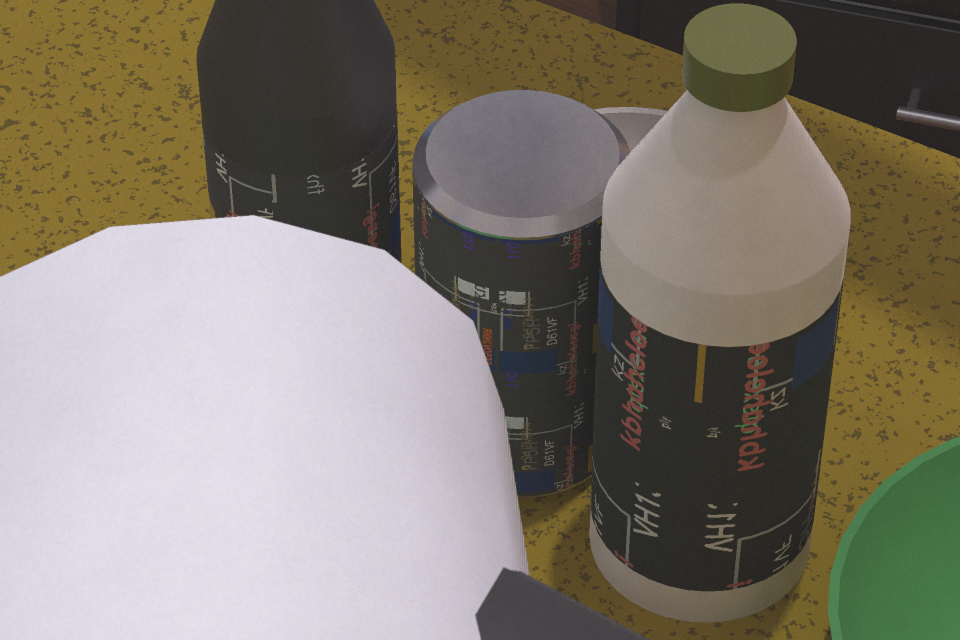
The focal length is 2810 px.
### What depth would a depth sensor at the camera report for the bottle at column 716, row 334? No need to be exact. Answer in a sentence.
The bottle at column 716, row 334 appears at a camera distance of 78 centimeters.

### What's the depth to the can at column 523, row 260? No need to be exact. Answer in a sentence.
From the viewpoint of this photo, the can at column 523, row 260 is 82 centimeters away.

### The point at column 408, row 475 — depth? No need to be exact. Answer in a sentence.
The depth of the point at column 408, row 475 is 38 centimeters.

### Please verify whether the lens is less than 20 centimeters from the point at column 455, row 405. True or false?
False.

